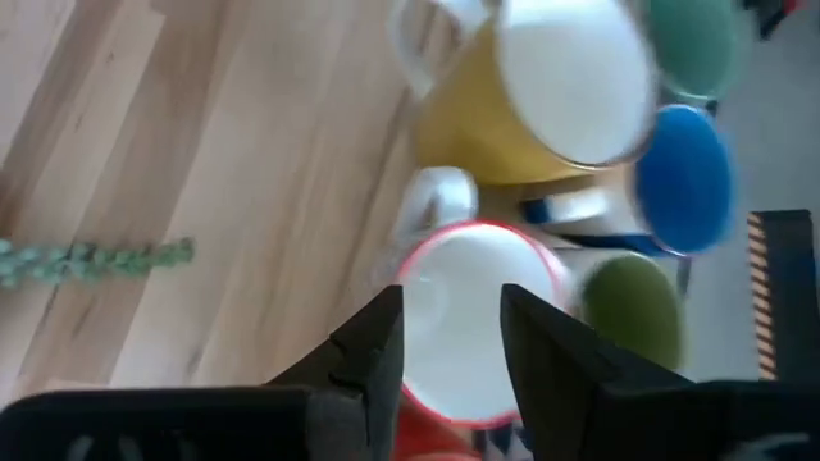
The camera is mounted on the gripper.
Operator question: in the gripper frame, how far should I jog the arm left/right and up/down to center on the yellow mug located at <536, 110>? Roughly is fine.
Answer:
Right 4 centimetres, up 4 centimetres
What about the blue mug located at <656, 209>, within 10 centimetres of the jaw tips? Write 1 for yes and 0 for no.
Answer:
0
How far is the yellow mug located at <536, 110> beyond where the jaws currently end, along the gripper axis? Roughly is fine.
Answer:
Roughly 8 centimetres
